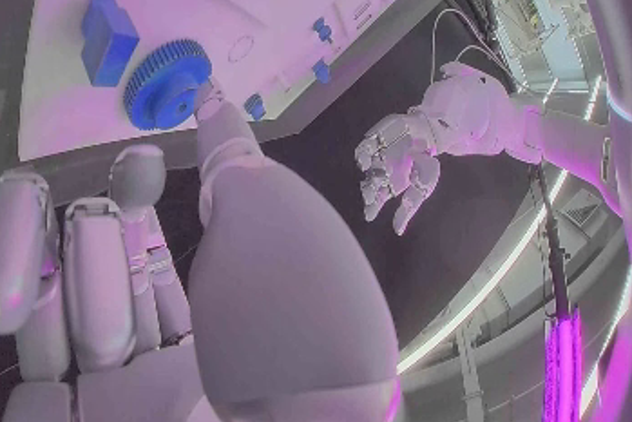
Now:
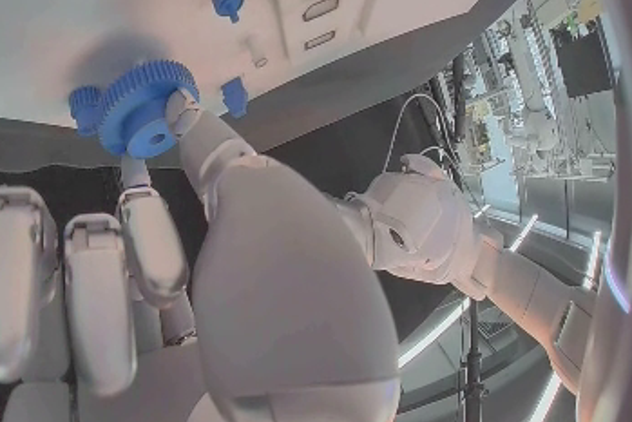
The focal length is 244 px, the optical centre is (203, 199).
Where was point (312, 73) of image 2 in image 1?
[363, 32]
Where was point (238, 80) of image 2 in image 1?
[323, 58]
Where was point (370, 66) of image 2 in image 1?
[400, 8]
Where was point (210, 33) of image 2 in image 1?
[313, 41]
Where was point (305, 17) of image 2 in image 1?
[356, 14]
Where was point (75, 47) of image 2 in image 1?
[259, 71]
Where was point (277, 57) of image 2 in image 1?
[343, 35]
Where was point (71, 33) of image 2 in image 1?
[260, 65]
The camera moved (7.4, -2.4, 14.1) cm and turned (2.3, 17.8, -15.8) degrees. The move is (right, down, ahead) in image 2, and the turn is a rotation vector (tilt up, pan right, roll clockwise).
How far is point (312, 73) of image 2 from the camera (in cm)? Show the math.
Same point in image 1: (363, 32)
Lens distortion: too large to triangulate
Depth ≈ 24.2 cm
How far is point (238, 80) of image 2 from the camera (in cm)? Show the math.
Same point in image 1: (323, 58)
Lens distortion: too large to triangulate
Depth ≈ 20.3 cm
